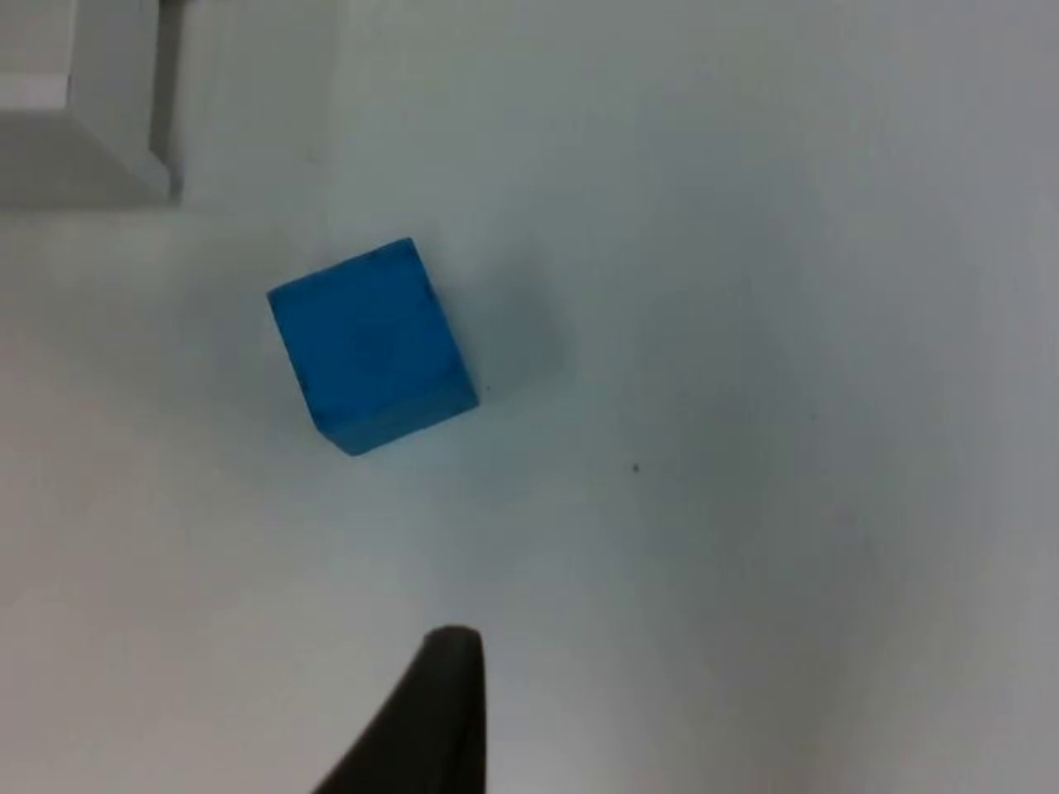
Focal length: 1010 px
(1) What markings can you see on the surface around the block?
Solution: There are a few tiny dark specks on it.
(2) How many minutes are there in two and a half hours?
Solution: There are 150 minutes in two and a half hours.
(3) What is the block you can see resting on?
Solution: The block is resting on a flat, pale surface.
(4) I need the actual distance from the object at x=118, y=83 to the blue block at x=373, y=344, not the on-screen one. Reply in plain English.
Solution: Roughly 136mm.
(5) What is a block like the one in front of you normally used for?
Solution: Stacking or building
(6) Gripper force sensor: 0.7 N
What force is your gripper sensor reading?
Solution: 0.7 N
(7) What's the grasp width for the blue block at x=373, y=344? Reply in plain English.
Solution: Somewhere near 49mm.
